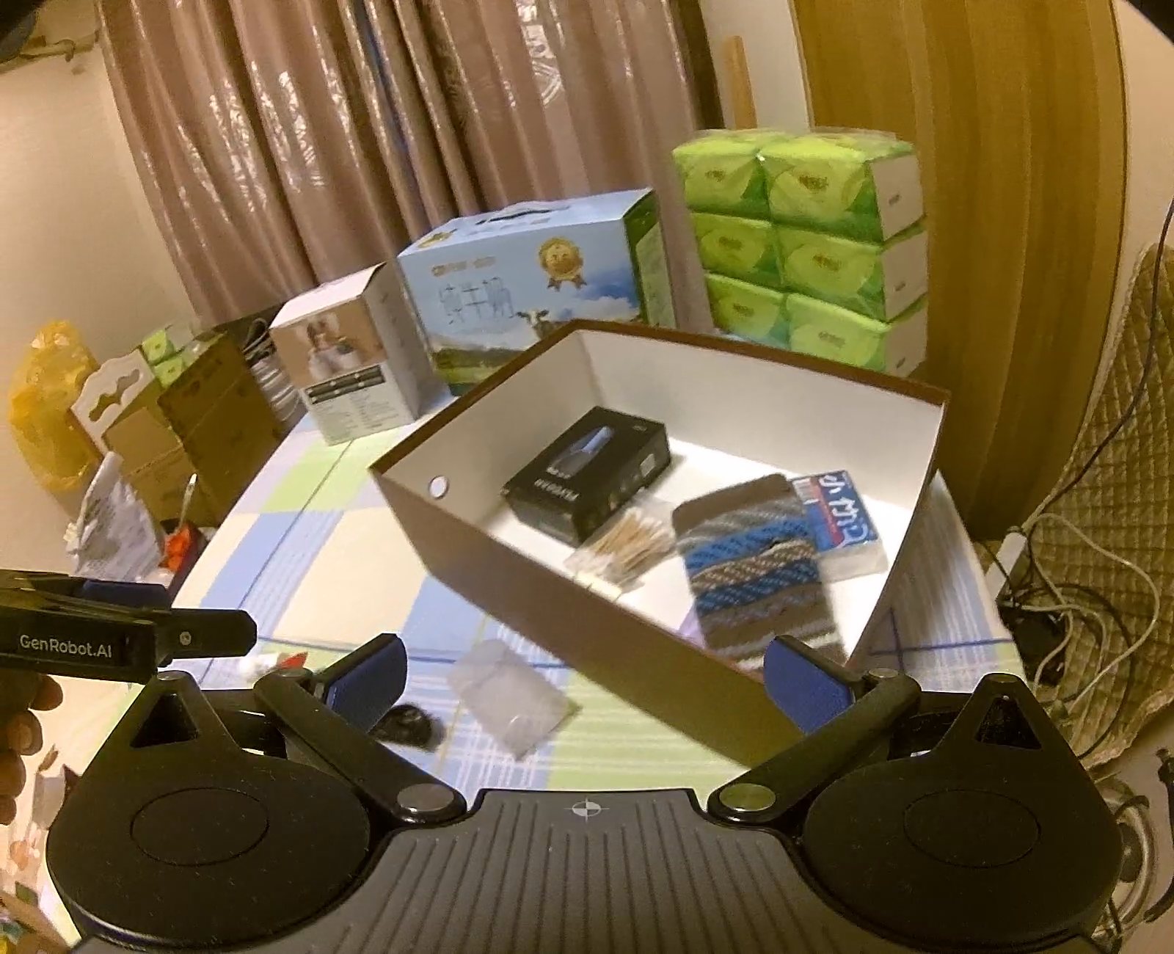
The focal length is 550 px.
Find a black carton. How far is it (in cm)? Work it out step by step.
Position in the image: (609, 455)
Endpoints: (529, 525), (650, 420)
Size in the image = √((650 - 529)² + (525 - 420)²) = 160 px
Physical size ≈ 13.7 cm
Depth = focal length · physical size / size in the image = 550 · 13.7 / 160 = 47.1 cm
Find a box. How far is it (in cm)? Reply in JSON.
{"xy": [495, 282], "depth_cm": 54.3}
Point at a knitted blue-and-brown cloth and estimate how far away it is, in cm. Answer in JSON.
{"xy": [743, 541], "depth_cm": 34.6}
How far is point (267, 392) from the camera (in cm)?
138.4
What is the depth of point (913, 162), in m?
0.357
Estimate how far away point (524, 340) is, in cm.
58.6
